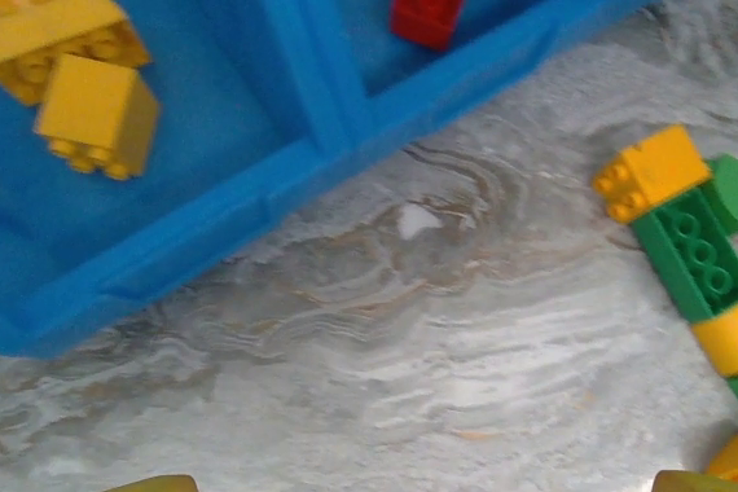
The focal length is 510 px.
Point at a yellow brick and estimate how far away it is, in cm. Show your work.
Location: (96, 119)
Edge pixels: (85, 171), (109, 64)
Apparent size = sqrt((109 - 85)^2 + (171 - 64)^2) = 110 px
Real size: about 5.0 cm
Distance from the camera = focal length * real size / apparent size = 510 * 5.0 / 110 = 23.2 cm
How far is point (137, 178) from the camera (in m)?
0.25
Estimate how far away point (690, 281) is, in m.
0.25
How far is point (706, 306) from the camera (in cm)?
25.3
